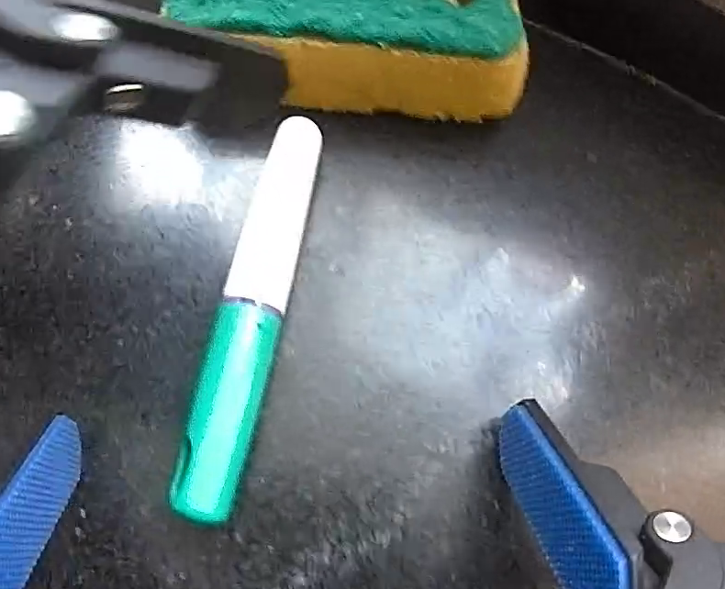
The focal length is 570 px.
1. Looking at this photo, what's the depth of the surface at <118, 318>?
About 0.122 m.
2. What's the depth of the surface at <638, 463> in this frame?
The depth is 0.119 m.
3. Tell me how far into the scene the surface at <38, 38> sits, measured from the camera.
Approximately 0.073 m.
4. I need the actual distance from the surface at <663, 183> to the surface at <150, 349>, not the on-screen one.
Looks like 0.149 m.
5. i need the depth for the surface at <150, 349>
Somewhere near 0.120 m.
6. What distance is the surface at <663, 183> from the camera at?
It's 0.151 m away.
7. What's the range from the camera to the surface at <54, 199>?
Approximately 0.133 m.
